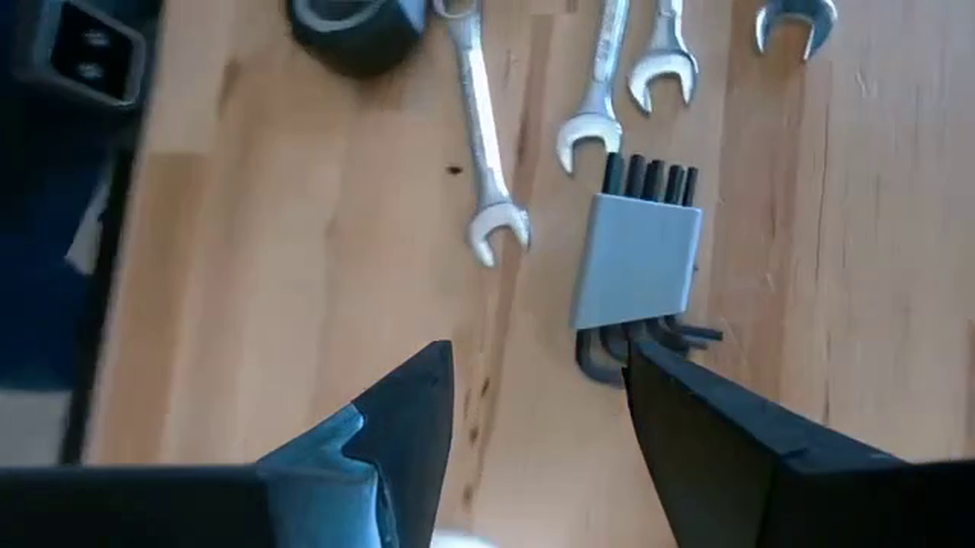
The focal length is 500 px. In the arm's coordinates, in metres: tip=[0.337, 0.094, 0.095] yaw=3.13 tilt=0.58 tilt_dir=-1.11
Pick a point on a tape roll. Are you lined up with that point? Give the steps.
Tape roll: pixel (360, 35)
Going straight down, the gripper lands at: (591, 356)
Offset right in the image ≈ -0.096 m
Offset up in the image ≈ 0.141 m
Image right, in the arm's axes = (cos(yaw), sin(yaw)) = (cos(3.13), sin(3.13)) = (-1.000, 0.012)
Image up, in the arm's axes = (-sin(yaw), cos(yaw)) = (-0.012, -1.000)
Move = offset right × image right + offset up × image up = -0.096 × (-1.000, 0.012) + 0.141 × (-0.012, -1.000) = (0.094, -0.142) m
Goal = tip + move = (0.337, 0.094) + (0.094, -0.142) = (0.431, -0.048) m
Length of the move = √(0.094² + (-0.142)²) = 0.170 m
Lined up (within 0.02 m)? 0.170 ≥ 0.02, so no
